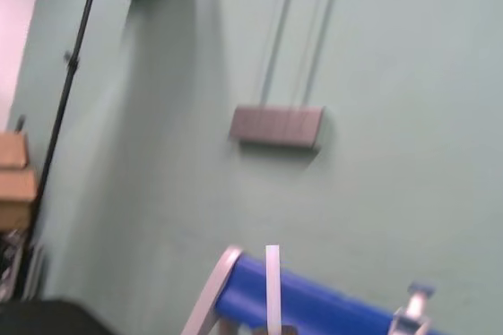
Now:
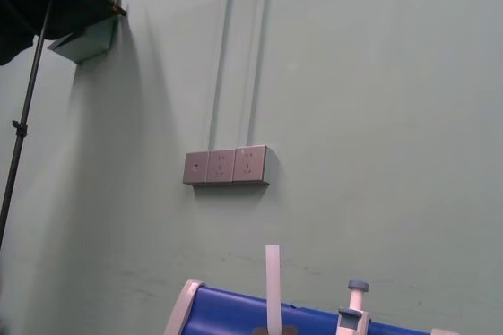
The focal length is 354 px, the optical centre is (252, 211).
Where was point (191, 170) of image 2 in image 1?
[239, 125]
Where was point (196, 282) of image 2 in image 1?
[235, 253]
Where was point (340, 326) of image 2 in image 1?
[393, 332]
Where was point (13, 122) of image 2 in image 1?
[66, 53]
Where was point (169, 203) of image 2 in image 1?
[213, 157]
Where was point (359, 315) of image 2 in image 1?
[419, 325]
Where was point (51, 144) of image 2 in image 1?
[101, 81]
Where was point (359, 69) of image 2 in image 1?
[445, 31]
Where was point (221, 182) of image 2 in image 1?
[269, 142]
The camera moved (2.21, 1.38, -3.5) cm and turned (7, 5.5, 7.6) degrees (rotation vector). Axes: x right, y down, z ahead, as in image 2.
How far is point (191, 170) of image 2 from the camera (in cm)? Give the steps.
In image 1: (239, 125)
Lens distortion: small
Without the rotation = (239, 125) rotated by (-7, -5.5, -7.6) degrees = (197, 174)
Parallax in x = 197 - 191 = 6 px, too small to triangulate
Estimated depth: about 97.3 cm
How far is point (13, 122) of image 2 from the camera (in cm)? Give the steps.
In image 1: (66, 53)
Lens distortion: small
Without the rotation = (66, 53) rotated by (-7, -5.5, -7.6) degrees = (12, 123)
Parallax in x = 12 - 13 = -1 px, too small to triangulate
Estimated depth: about 105.5 cm
